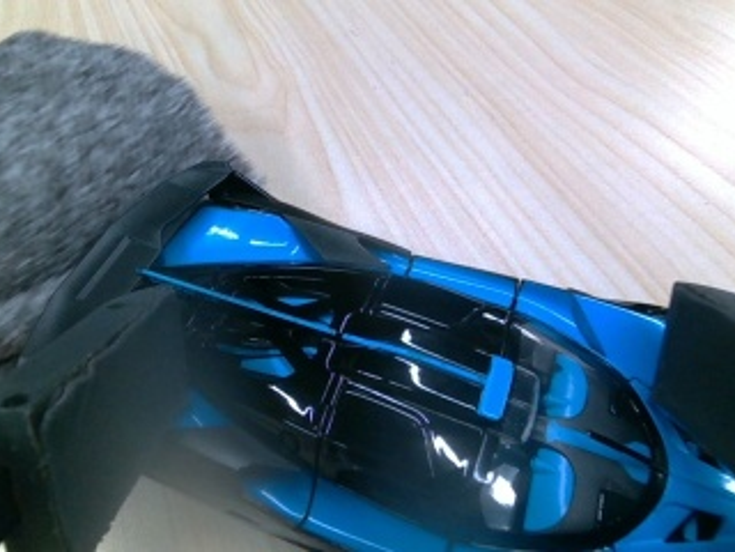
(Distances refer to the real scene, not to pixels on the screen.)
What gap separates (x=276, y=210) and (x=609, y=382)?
0.08 meters

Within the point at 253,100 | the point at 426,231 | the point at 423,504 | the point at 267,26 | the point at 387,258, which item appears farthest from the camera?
the point at 267,26

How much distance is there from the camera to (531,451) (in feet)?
0.27

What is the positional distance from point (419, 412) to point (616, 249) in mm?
89

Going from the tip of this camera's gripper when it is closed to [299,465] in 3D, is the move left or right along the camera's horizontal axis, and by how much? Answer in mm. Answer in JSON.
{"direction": "left", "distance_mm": 22}

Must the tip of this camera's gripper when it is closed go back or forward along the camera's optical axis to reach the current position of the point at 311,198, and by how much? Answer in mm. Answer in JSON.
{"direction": "forward", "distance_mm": 47}

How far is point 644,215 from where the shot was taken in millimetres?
145

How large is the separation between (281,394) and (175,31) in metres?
0.20

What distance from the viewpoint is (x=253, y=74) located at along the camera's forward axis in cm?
20.0

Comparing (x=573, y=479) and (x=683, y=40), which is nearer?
(x=573, y=479)

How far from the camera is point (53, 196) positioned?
0.372 ft

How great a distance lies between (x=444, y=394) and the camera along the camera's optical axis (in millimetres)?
83

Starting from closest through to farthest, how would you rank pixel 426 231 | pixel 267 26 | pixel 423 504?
pixel 423 504 < pixel 426 231 < pixel 267 26

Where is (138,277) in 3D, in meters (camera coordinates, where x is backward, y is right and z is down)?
(-0.103, -0.047, 0.000)

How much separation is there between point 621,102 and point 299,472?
0.540 ft

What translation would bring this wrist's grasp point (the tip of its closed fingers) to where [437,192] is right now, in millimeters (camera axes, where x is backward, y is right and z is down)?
(-44, 11, -33)

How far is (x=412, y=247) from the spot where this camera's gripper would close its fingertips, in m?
0.04

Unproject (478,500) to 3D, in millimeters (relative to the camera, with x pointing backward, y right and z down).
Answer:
(-79, 18, 36)

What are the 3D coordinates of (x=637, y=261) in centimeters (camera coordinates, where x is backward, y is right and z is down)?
(-13.6, 7.5, -0.4)

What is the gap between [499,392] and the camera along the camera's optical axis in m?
0.08

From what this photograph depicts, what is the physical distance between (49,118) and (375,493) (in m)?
0.11

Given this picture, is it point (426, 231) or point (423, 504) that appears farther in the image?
point (426, 231)

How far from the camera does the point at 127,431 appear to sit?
0.217 ft

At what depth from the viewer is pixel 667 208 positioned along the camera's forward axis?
0.15 metres

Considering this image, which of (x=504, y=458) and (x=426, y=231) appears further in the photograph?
(x=426, y=231)

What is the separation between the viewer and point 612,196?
5.90 inches
